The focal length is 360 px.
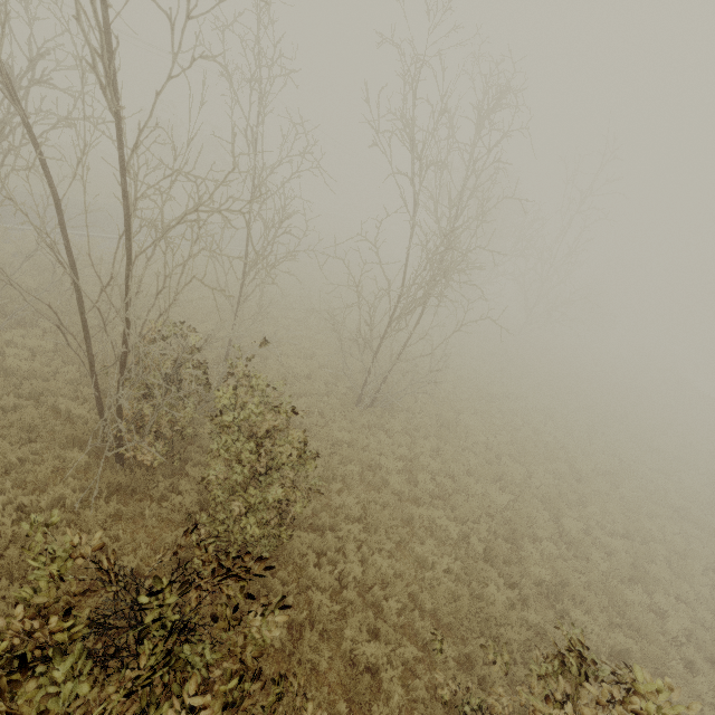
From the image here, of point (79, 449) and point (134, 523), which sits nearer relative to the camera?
point (134, 523)

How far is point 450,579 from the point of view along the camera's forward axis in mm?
8070

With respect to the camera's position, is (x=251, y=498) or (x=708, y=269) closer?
(x=251, y=498)

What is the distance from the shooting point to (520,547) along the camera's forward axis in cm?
997

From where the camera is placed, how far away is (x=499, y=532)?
32.5 feet

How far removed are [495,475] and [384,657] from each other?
24.2ft

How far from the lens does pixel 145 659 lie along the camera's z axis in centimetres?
239

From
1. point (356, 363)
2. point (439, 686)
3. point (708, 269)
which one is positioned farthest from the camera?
point (708, 269)

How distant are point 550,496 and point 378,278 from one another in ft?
83.1

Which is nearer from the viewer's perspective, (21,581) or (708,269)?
(21,581)

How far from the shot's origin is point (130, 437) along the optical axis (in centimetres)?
738

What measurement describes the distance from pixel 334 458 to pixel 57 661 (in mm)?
8297

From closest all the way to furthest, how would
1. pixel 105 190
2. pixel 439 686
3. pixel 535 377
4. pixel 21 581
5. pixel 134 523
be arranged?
pixel 21 581 < pixel 439 686 < pixel 134 523 < pixel 535 377 < pixel 105 190

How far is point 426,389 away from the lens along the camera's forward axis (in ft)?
52.6

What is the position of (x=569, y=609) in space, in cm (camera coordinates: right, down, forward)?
(500, 595, 844)

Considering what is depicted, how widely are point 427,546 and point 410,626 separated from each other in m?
1.79

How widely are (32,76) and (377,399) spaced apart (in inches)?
514

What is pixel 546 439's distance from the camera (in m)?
15.8

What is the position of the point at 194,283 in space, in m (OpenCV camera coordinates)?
(-8.01, -3.66, 17.61)

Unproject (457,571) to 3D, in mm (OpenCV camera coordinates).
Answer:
(2296, 4914, 8211)
